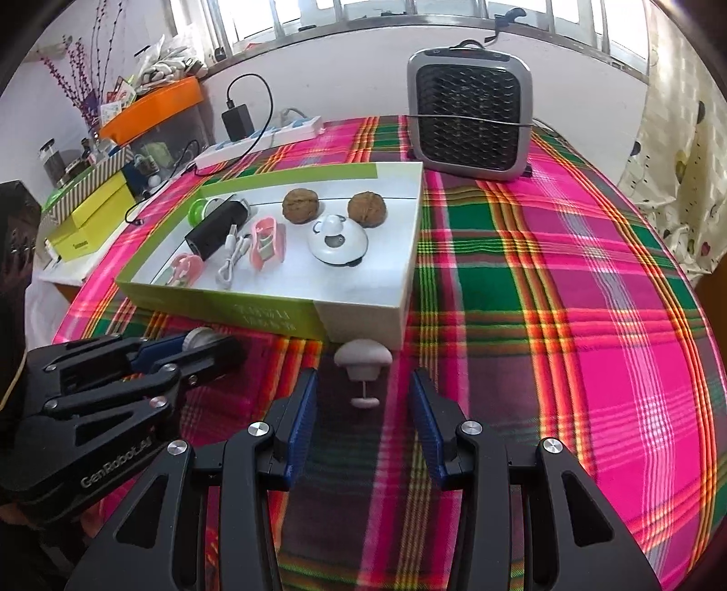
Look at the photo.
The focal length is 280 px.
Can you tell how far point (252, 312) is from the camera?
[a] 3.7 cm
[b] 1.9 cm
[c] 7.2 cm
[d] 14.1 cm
[d]
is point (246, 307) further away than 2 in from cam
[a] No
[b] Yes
[b]
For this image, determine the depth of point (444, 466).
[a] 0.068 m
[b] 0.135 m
[a]
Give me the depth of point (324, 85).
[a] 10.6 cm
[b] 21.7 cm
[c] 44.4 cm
[c]
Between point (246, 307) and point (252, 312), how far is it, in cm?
0.4 cm
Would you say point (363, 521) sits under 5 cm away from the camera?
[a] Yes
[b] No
[b]
